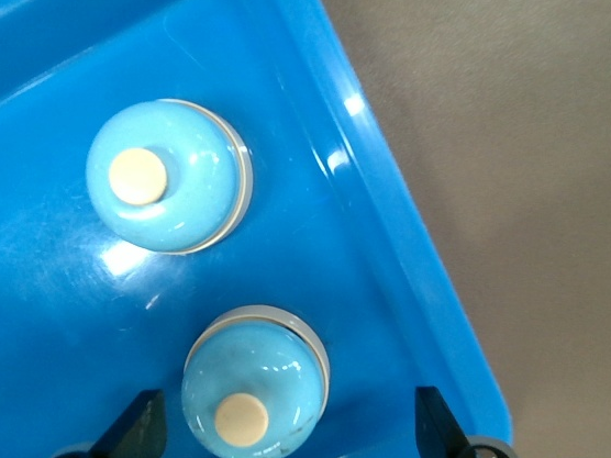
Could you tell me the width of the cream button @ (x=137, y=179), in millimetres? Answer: 19 millimetres
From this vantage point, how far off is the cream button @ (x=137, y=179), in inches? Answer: 5.6 inches
